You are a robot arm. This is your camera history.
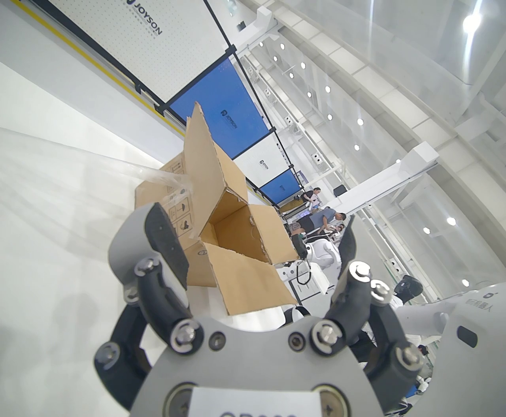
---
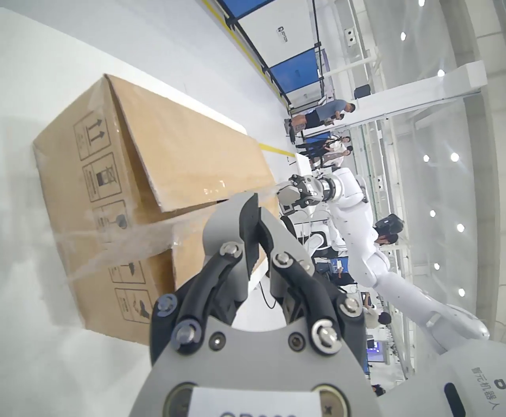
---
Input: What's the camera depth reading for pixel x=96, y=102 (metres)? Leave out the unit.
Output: 0.14
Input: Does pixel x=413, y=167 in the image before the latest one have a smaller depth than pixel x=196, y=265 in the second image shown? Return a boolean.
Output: false
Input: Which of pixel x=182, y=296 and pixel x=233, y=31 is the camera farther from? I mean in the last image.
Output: pixel x=233, y=31
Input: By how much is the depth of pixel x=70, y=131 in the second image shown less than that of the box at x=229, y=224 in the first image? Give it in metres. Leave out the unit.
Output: 0.50
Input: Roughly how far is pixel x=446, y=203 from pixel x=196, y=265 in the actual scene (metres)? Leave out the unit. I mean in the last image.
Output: 6.48
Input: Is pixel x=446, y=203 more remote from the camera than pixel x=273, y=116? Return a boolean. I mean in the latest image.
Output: true
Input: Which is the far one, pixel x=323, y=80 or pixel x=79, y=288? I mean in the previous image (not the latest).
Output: pixel x=323, y=80
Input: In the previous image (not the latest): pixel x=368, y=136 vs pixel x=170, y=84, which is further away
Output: pixel x=368, y=136
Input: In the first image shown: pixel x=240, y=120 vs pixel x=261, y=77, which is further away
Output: pixel x=261, y=77
